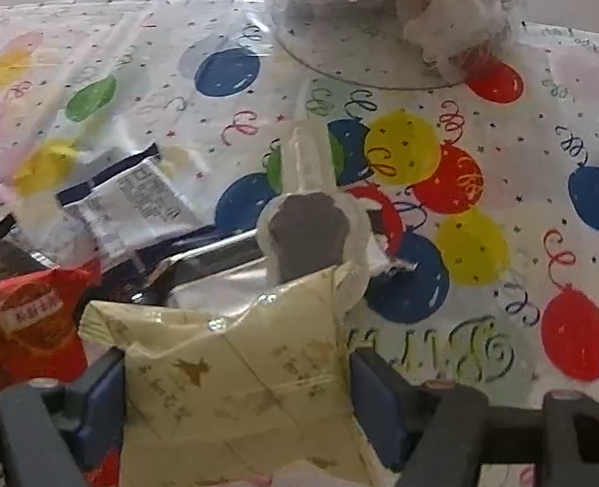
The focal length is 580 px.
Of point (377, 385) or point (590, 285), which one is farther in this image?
point (590, 285)

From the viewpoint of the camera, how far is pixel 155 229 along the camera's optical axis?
0.282m

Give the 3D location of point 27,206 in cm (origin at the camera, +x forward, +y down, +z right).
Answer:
(31.7, -2.2, -16.1)

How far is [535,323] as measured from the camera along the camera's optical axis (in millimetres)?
255

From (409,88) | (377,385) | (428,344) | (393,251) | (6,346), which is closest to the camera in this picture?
(377,385)

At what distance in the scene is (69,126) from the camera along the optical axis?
0.355 meters

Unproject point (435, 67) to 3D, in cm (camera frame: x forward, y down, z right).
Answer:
(34.6, -11.0, 8.7)

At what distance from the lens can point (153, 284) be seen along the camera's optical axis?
26.7cm

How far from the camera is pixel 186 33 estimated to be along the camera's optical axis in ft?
1.334

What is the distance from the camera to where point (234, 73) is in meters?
0.373

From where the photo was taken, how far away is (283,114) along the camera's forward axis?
1.135ft

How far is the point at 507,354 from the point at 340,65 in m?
0.217

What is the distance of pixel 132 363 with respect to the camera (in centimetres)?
12.5

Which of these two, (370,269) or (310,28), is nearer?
(370,269)

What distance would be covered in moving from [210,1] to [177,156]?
0.176 meters

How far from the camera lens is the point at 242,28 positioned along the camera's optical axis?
40.6 centimetres

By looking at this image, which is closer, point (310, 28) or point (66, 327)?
point (66, 327)

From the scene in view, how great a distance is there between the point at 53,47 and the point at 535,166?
1.206 ft

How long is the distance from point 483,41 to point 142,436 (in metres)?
0.303

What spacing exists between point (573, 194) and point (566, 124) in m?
0.058

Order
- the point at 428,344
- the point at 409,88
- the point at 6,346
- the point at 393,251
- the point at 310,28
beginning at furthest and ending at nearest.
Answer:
the point at 310,28 > the point at 409,88 > the point at 393,251 > the point at 428,344 > the point at 6,346

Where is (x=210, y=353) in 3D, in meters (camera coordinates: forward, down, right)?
(0.129, 0.025, -0.020)

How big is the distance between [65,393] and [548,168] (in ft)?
0.956
